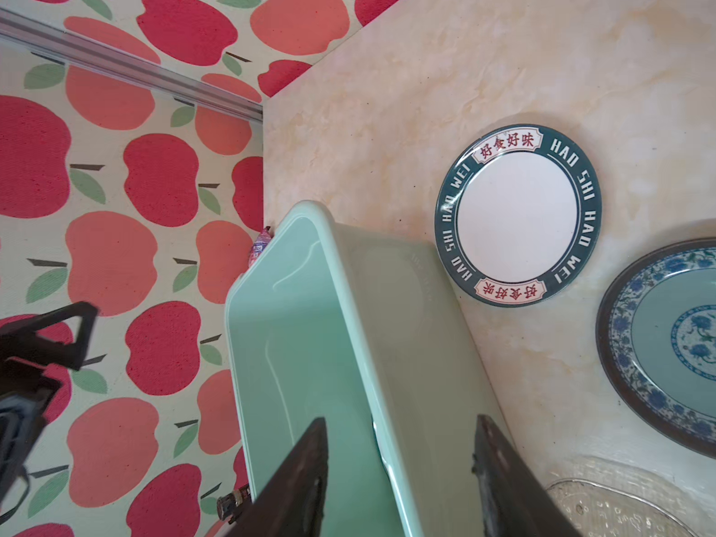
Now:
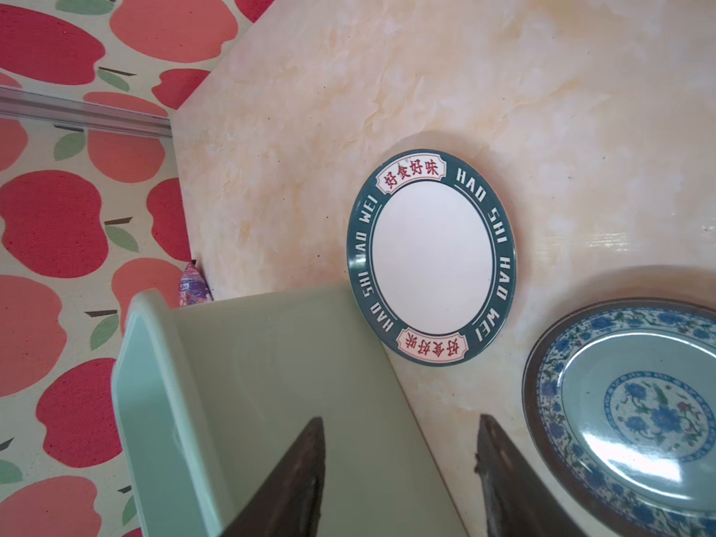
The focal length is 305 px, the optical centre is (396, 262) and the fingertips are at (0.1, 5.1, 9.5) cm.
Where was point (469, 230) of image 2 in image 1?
[556, 192]
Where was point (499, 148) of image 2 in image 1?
[589, 126]
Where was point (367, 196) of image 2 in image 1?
[461, 165]
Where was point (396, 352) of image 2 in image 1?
[474, 297]
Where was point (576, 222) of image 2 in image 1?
[656, 184]
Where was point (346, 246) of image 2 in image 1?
[434, 208]
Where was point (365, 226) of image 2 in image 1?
[454, 191]
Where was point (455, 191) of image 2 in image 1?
[548, 159]
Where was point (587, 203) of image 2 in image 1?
[668, 169]
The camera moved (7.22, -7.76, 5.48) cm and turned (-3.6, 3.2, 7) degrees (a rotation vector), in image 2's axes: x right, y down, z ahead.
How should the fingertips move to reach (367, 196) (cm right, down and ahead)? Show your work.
Same point in image 1: (461, 165)
Lens distortion: small
Without the rotation = (461, 165) rotated by (3.6, -3.2, -7) degrees = (431, 138)
Parallax in x = 431 − 367 = 64 px
Pixels from centre = 431 − 396 = 35 px
Depth = (focal length × move right − pixels from centre × move ahead) ÷ parallax = (305 × 7.22 − 35 × 5.48) ÷ 64 = (2202.1 − 191.8) ÷ 64 = 2010.3 ÷ 64 = 31.4 cm
Right of the camera ≈ -3.0 cm
Down from the camera ≈ -6.4 cm
Offset = (right, down, depth) − fingertips = (-3.0, -6.4, 31.4) − (0.1, 5.1, 9.5) = (-3.1, -11.5, 21.9) cm
Would closing now pinch that exact spot? no
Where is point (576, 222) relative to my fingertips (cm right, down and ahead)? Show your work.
Same point in image 1: (656, 184)
Lens distortion: small
Without the rotation = (656, 184) rotated by (3.6, -3.2, -7) degrees = (621, 138)
Parallax in y = 138 − 222 = -84 px
Pixels from centre = 138 − 262 = -124 px
Depth = (focal length × move down − pixels from centre × move ahead) ÷ parallax = (305 × (-7.76) − (-124) × 5.48) ÷ (-84) = (-2366.8 − (-679.52)) ÷ (-84) = -1687.28 ÷ (-84) = 20.1 cm
Right of the camera = (x − centre x) × depth ÷ focal length = (576 − 396) × 20.1 ÷ 305 = 11.9 cm
Down from the camera = (y − centre y) × depth ÷ focal length = (222 − 262) × 20.1 ÷ 305 = -2.6 cm
Offset = (right, down, depth) − fingertips = (11.9, -2.6, 20.1) − (0.1, 5.1, 9.5) = (11.8, -7.7, 10.6) cm
Would closing now pinch that exact spot? no
